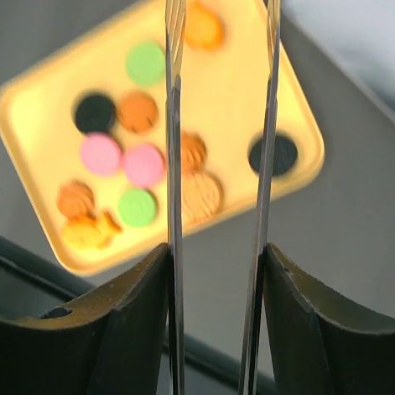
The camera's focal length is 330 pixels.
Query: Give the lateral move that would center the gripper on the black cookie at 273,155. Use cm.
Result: Should be 5.1 centimetres to the right.
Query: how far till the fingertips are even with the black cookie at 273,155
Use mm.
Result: Looks like 157 millimetres.
